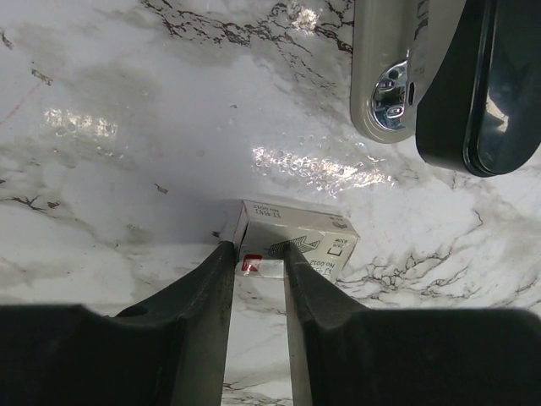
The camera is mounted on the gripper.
Depth of the spot at pixel (375, 70) from the viewer in inches?
Answer: 5.0
Which has the larger distance to the camera, the spot at pixel (450, 274) or the spot at pixel (152, 131)?
Answer: spot at pixel (450, 274)
the depth at the spot at pixel (446, 176) in inches?
Answer: 6.7
Next: the spot at pixel (192, 116) or the spot at pixel (36, 300), which is closer to the camera?
Answer: spot at pixel (192, 116)
I'd like the distance from the camera to the spot at pixel (461, 191). (in inches)
Answer: 7.1
How far is the spot at pixel (461, 191) to the spot at pixel (375, 70) in inches?
Answer: 3.7
Can you measure the spot at pixel (36, 300) to the spot at pixel (152, 131) in inches?
Answer: 3.8
